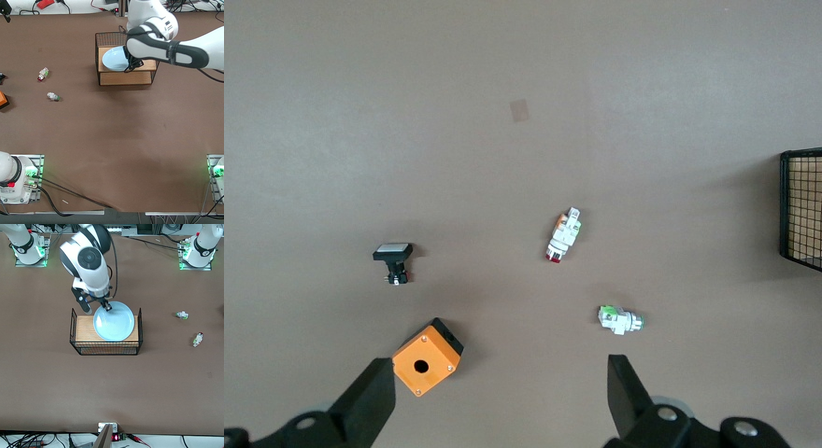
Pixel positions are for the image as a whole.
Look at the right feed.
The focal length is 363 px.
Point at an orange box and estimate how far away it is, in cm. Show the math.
Position in the image: (427, 357)
Opposite edges: (411, 339), (444, 378)
Size in pixels = √((444 − 411)² + (378 − 339)²) = 51 px
Actual size ≈ 7.6 cm
Depth = focal length × actual size ÷ size in pixels = 363 × 7.6 ÷ 51 = 54.1 cm
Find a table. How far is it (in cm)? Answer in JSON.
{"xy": [505, 93], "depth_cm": 51.3}
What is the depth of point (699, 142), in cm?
51.8
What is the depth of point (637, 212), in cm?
53.9
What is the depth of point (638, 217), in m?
0.541
